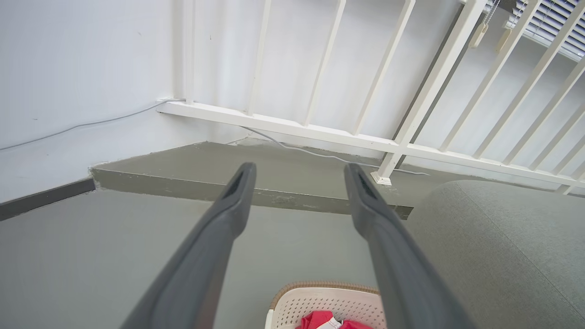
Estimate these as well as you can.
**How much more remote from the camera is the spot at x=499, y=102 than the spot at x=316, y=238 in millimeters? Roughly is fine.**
My estimate is 251mm.

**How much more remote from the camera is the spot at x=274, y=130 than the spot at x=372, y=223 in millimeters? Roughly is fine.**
My estimate is 678mm.

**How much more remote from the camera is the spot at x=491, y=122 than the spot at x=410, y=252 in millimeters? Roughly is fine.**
My estimate is 945mm.

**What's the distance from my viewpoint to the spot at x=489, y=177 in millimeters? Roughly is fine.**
I'd estimate 1094mm.

